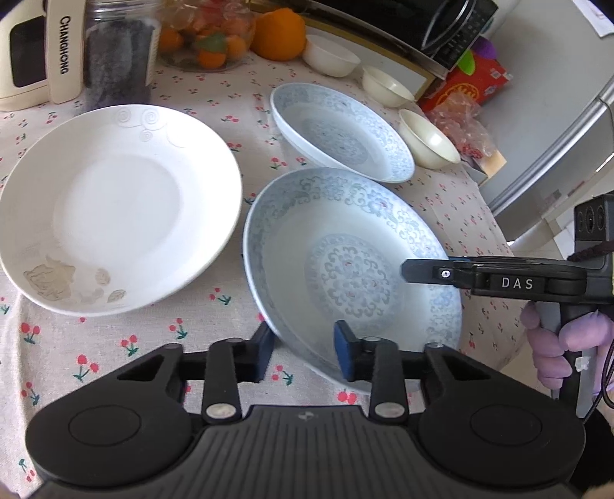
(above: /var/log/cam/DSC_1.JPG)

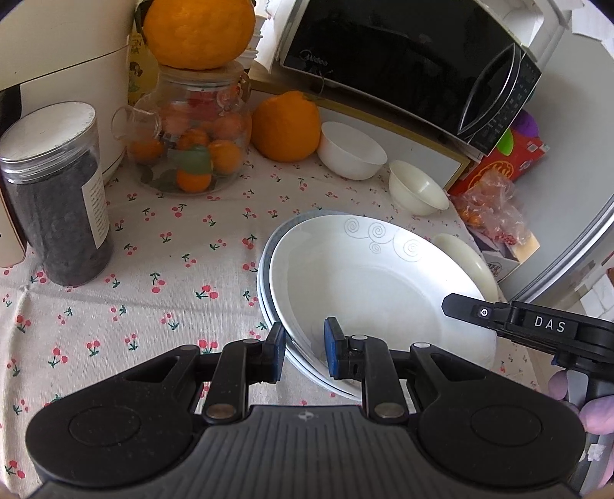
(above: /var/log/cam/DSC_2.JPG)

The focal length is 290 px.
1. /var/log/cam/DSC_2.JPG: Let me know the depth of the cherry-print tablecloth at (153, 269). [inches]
8.0 inches
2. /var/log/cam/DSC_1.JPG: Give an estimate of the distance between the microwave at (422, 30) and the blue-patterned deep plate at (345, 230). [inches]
20.8 inches
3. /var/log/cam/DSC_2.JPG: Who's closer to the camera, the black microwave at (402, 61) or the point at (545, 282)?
the black microwave at (402, 61)
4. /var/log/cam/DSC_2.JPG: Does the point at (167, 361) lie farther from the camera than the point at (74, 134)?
no
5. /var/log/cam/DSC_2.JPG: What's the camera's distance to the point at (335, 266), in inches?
8.3 inches
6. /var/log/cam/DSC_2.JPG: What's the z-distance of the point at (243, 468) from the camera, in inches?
1.6 inches
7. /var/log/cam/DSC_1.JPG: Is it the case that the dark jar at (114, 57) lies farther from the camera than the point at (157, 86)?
no
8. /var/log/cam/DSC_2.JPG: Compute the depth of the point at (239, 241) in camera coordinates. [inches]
9.9 inches
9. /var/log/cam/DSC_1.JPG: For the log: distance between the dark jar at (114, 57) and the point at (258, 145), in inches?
6.3 inches
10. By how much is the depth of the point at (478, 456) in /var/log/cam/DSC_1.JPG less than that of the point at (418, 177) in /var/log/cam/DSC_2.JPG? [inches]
15.8 inches
